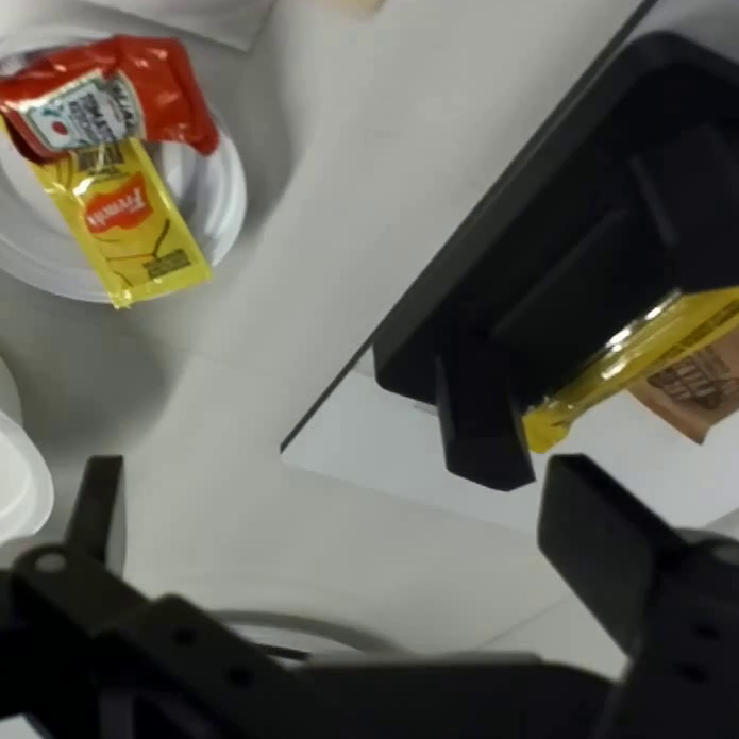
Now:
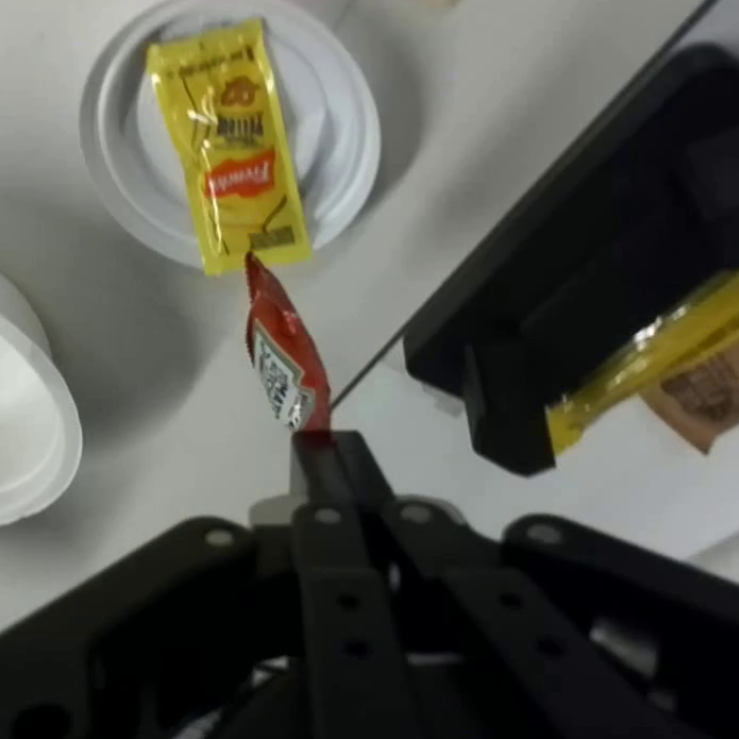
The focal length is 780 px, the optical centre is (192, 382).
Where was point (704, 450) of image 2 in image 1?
[698, 439]
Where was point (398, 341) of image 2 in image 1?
[367, 350]
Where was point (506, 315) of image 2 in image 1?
[472, 325]
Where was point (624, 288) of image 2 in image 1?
[594, 293]
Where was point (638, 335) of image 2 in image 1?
[616, 335]
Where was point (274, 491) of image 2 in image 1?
[264, 492]
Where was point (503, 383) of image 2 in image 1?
[472, 398]
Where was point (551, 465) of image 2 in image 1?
[528, 478]
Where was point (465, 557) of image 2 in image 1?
on the gripper
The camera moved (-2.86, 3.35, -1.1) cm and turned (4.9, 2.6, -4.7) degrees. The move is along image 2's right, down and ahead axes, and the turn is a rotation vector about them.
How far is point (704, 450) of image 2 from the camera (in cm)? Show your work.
Same point in image 1: (698, 439)
Lens distortion: small
With the camera's turn undone = (698, 439) rotated by (-4.9, -2.6, 4.7) degrees = (646, 543)
Disparity in y = 543 - 450 = 93 px
Pixels from centre = 543 - 382 = 161 px
Depth = (focal length * move down - pixels from centre * move ahead) / disparity = (780 * 3.35 - 161 * (-1.1)) / 93 = (2613 - (-177.1)) / 93 = 2790.1 / 93 = 30.0 cm
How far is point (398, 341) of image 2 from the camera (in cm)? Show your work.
Same point in image 1: (367, 350)
Lens distortion: small
With the camera's turn undone = (367, 350) rotated by (-4.9, -2.6, 4.7) degrees = (330, 430)
Disparity in y = 430 - 341 = 89 px
Pixels from centre = 430 - 382 = 48 px
Depth = (focal length * move down - pixels from centre * move ahead) / disparity = (780 * 3.35 - 48 * (-1.1)) / 89 = (2613 - (-52.8)) / 89 = 2665.8 / 89 = 30.0 cm
